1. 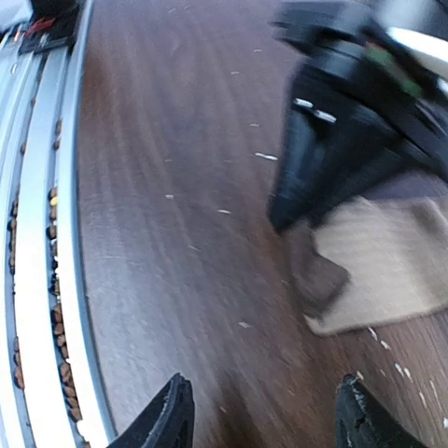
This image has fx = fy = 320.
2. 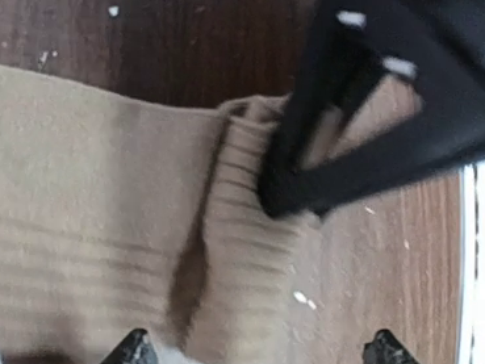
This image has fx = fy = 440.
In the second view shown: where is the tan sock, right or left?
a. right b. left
b
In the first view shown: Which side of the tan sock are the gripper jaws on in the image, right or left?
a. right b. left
b
